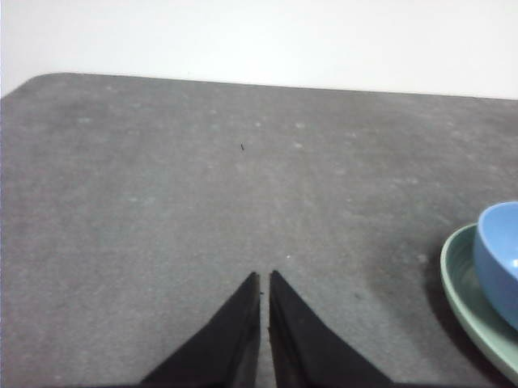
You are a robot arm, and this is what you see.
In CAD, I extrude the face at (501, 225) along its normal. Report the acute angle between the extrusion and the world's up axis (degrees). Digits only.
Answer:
71
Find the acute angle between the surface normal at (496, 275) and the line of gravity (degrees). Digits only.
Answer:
74
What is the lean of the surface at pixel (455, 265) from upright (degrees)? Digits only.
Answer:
39
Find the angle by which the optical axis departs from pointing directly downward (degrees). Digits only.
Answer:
57
